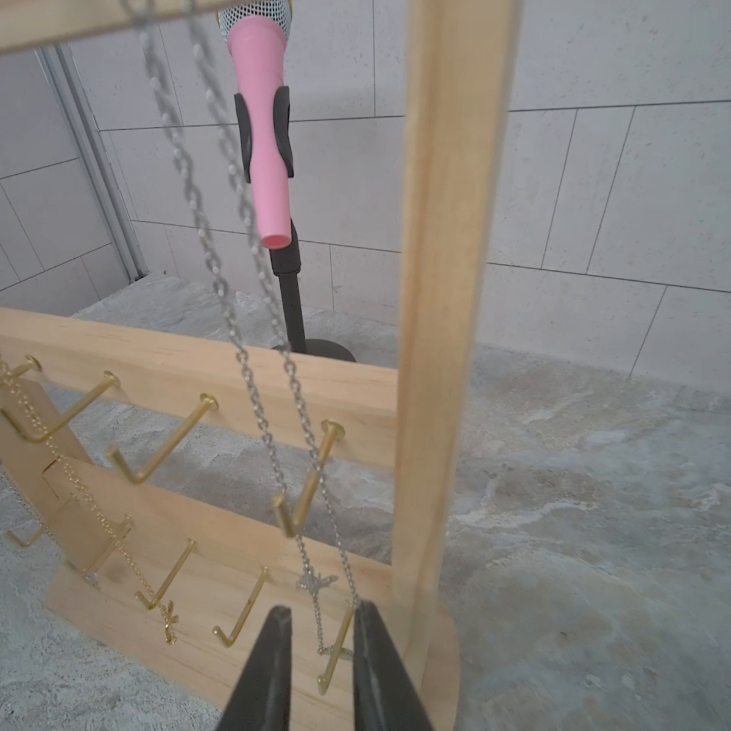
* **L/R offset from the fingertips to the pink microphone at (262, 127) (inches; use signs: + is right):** -1.5
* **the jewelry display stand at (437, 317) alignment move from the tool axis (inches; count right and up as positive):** [0.8, 2.6]
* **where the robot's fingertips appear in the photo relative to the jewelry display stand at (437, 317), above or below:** below
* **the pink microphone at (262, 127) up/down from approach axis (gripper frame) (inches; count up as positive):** 4.3
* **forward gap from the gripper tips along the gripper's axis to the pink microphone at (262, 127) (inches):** 9.5
